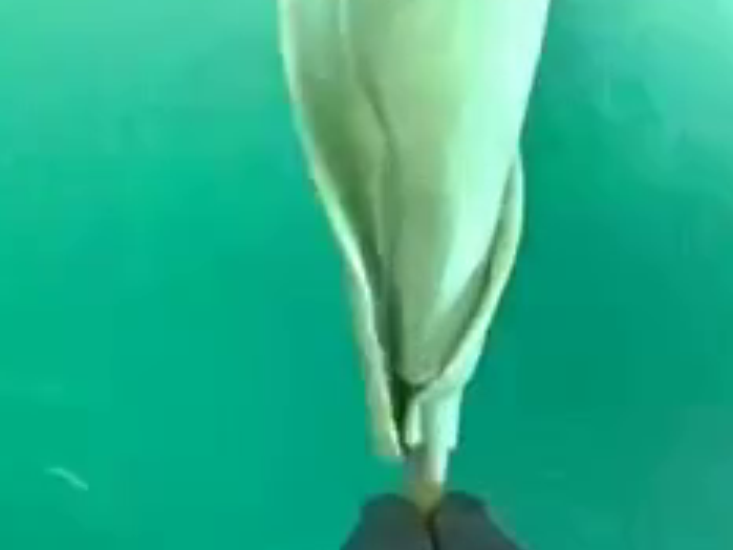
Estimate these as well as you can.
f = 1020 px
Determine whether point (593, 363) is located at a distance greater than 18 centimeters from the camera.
Nope.
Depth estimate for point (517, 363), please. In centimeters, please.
I'd estimate 13.4 centimeters.
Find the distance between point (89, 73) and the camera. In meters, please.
Roughly 0.137 meters from the viewpoint.
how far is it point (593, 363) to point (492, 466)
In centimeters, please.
2.0 centimeters
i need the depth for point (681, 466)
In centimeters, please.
Estimated at 13.2 centimeters.
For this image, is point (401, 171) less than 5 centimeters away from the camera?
Nope.
